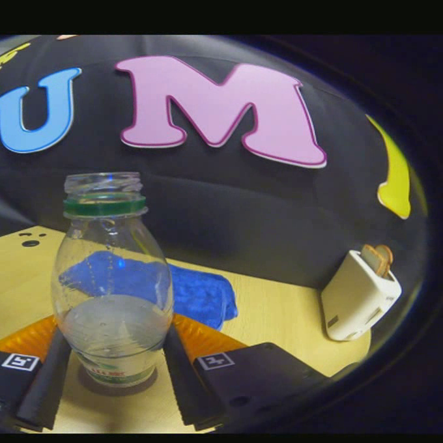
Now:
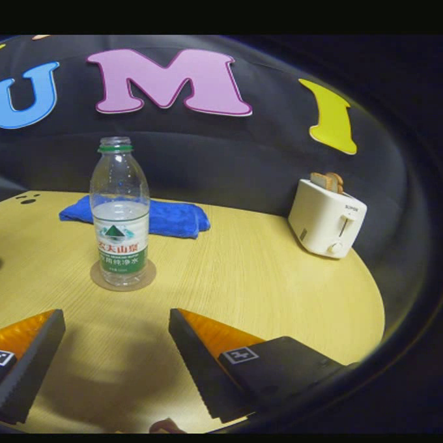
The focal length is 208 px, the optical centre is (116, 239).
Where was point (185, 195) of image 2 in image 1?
[215, 261]
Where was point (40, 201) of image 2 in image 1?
[44, 246]
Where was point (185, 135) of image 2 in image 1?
[231, 188]
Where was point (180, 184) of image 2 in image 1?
[212, 247]
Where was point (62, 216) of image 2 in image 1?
[63, 278]
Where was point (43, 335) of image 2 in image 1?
on the gripper
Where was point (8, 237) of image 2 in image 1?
out of view
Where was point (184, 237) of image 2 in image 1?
hidden
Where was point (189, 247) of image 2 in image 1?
hidden
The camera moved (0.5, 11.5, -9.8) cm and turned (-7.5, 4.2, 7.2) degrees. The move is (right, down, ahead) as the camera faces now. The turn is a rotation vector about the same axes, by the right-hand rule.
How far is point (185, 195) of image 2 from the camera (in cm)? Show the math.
Same point in image 1: (215, 261)
Lens distortion: too large to triangulate
Depth: about 57.5 cm
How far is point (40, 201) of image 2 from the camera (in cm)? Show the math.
Same point in image 1: (44, 246)
Lens distortion: too large to triangulate
Depth: about 63.3 cm
